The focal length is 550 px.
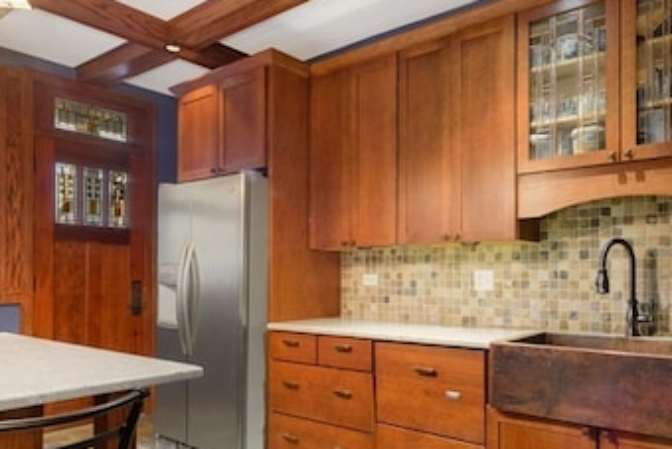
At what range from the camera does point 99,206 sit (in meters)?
4.79

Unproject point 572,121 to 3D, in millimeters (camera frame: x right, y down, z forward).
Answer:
(1081, -459, 2489)

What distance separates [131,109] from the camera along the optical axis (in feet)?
16.3

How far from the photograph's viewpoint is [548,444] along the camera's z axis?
203 cm

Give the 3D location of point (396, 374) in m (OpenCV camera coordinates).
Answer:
(0.30, 0.73, 2.59)

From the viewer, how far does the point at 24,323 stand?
4167 mm

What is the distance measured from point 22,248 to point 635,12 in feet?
13.5

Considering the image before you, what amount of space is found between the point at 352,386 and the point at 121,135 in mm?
3255

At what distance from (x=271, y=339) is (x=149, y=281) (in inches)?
80.6

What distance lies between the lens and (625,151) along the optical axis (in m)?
2.27

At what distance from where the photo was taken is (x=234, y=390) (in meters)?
3.19

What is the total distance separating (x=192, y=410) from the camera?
3.43 metres

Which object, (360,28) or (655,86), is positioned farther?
(360,28)

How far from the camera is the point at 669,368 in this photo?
5.72 feet

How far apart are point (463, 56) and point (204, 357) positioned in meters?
2.26

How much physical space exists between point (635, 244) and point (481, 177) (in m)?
0.80

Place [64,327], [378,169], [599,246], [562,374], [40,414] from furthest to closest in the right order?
[64,327] > [378,169] > [599,246] > [562,374] > [40,414]

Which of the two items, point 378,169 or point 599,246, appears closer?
point 599,246

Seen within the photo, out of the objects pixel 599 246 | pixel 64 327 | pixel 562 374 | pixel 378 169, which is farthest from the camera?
pixel 64 327

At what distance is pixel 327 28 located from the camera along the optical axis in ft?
11.7

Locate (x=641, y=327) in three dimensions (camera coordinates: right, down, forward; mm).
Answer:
(1408, 474, 2389)

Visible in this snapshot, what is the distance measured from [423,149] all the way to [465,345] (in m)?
1.14

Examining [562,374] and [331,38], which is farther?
[331,38]
